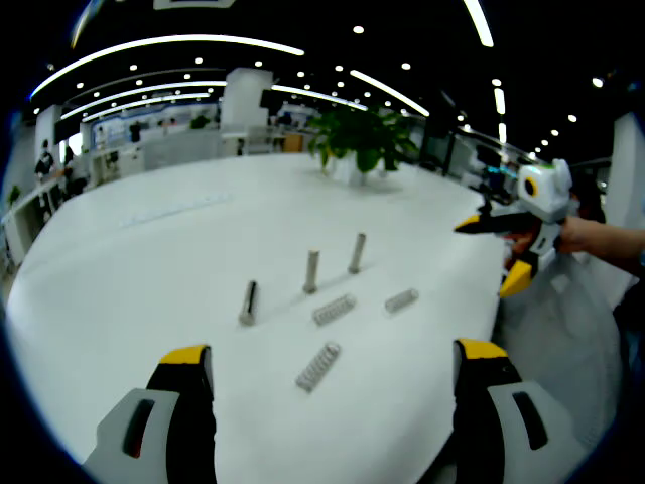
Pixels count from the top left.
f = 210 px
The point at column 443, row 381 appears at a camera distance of 16 cm.
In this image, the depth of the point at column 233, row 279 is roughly 25 cm.
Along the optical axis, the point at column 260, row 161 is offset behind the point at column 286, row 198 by 38 cm.
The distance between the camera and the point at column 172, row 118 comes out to 384 cm.
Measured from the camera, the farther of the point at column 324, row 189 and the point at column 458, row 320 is the point at column 324, row 189.
